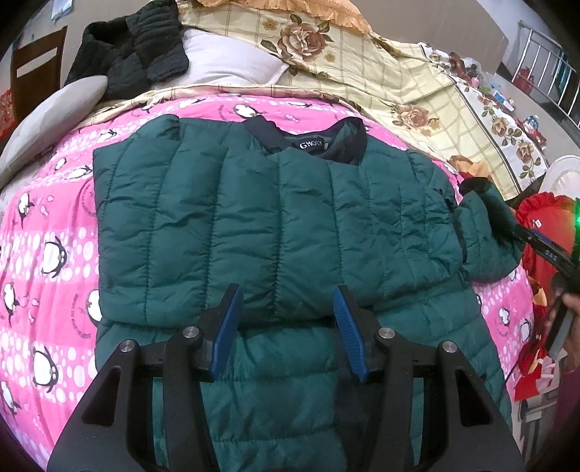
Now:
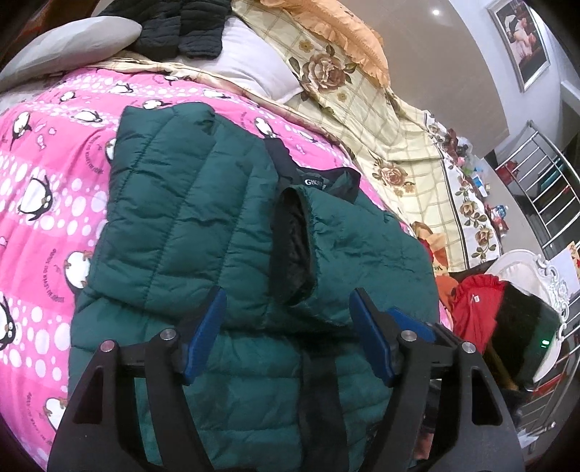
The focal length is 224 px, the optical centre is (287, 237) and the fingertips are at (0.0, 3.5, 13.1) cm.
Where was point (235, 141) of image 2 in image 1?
[206, 135]
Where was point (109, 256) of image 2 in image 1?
[110, 285]
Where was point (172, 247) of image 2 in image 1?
[155, 258]
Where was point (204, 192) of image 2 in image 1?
[172, 194]
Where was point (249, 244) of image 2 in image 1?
[234, 229]
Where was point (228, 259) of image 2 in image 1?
[213, 253]
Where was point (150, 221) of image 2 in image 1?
[129, 241]
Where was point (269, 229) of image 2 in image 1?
[254, 203]
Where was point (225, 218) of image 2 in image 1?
[199, 210]
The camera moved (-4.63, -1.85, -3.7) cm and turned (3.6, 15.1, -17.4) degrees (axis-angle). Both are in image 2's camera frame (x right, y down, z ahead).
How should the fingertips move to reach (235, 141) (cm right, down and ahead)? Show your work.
In image 1: (206, 135)
Lens distortion: large, but it has little effect on this depth
Corrected for the turn = (206, 135) rotated by (-3.6, -15.1, 17.4) degrees = (173, 110)
Disparity in x = 173 - 235 = -62 px
Pixels from centre = 173 - 287 = -114 px
Depth = (focal length * move right - pixels from centre * move ahead) / disparity = (224 * (-4.63) - (-114) * (-3.7)) / (-62) = (-1037.12 - 421.8) / (-62) = -1458.92 / (-62) = 23.5 cm
Right of the camera: about -5.9 cm
Down from the camera: about -11.0 cm
Offset = (right, down, depth) - fingertips = (-5.9, -11.0, 23.5) - (0.0, 3.5, 13.1) = (-5.9, -14.5, 10.4) cm
Between the fingers? no
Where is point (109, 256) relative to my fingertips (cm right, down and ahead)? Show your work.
In image 1: (110, 285)
Lens distortion: too large to triangulate
Estimated depth: about 12.8 cm
Right of the camera: about -13.3 cm
Down from the camera: about 1.4 cm
Offset = (right, down, depth) - fingertips = (-13.3, 1.4, 12.8) - (0.0, 3.5, 13.1) = (-13.3, -2.1, -0.3) cm
Between the fingers? no
